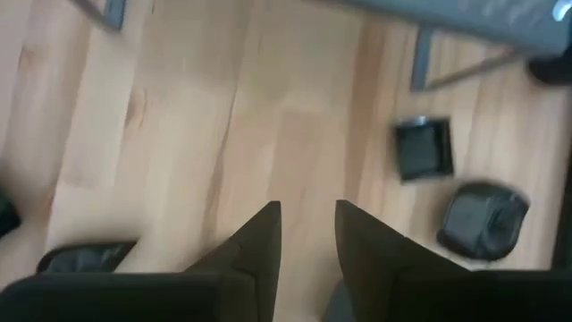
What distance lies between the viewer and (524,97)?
320mm

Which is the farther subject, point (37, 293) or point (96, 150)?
point (96, 150)

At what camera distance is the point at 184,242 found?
0.266 meters

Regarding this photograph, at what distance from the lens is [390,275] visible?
0.064 metres

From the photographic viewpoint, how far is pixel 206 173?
270 millimetres

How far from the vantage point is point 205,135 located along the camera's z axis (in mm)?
269

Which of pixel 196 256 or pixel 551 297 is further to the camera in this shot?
pixel 196 256

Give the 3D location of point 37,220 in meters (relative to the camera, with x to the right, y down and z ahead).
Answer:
(-0.214, 0.050, 0.248)

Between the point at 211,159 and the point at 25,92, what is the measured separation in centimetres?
16.6

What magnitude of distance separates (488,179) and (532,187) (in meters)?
0.060

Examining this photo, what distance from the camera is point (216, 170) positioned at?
0.890ft

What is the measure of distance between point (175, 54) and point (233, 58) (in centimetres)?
5.3

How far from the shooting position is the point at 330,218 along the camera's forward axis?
289 mm

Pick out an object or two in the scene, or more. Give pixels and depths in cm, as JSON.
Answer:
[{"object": "square plate", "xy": [424, 148], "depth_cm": 29.9}, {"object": "rounded plate", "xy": [483, 220], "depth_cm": 29.1}]

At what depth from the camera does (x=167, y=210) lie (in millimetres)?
265

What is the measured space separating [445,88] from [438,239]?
16.0cm

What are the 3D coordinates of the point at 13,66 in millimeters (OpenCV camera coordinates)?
(-230, -82, 244)

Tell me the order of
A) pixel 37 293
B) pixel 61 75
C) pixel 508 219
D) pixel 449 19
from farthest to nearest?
pixel 508 219 > pixel 61 75 > pixel 449 19 > pixel 37 293
